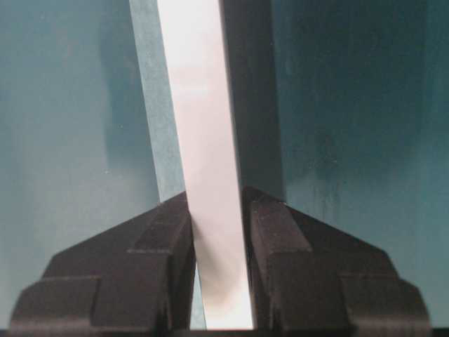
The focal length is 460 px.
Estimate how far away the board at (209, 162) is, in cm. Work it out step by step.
Real size ≈ 1.4 cm
Opposite edges: (182, 166), (235, 160)
Size in the image = √((235 - 182)² + (166 - 160)²) = 53 px
Distance from the camera = focal length · real size / size in the image = 460 · 1.4 / 53 = 12.2 cm
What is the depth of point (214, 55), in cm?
11.3
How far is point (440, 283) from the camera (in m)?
0.18
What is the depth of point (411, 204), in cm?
16.6
